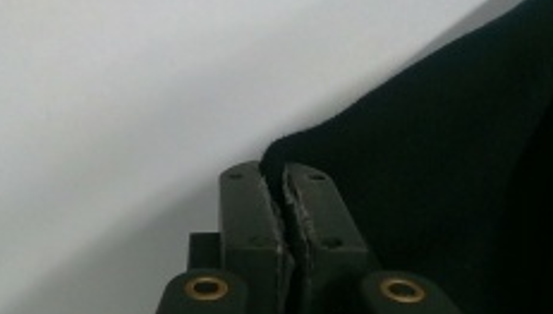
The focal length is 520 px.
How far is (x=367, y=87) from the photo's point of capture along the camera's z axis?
231 mm

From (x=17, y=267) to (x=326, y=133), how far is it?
0.377 ft

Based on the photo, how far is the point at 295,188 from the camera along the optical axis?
10.9cm

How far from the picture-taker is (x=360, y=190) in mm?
173

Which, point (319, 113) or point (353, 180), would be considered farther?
point (319, 113)

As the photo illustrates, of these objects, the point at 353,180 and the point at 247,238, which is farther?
the point at 353,180

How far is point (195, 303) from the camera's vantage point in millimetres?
69

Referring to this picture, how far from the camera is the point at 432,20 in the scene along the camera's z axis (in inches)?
10.07

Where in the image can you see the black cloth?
(530, 161)

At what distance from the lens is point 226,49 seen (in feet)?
0.754

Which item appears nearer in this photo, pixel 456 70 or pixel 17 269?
pixel 17 269

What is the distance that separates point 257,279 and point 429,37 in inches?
7.78

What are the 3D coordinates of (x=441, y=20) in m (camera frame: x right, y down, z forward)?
(0.077, -0.065, 0.257)

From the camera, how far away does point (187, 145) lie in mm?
204

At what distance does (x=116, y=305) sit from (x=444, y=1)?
207 mm

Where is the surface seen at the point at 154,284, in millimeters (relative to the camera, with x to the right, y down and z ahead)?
(-42, 44, 175)

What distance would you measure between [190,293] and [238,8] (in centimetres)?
19.3

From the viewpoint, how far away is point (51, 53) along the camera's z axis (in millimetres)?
215
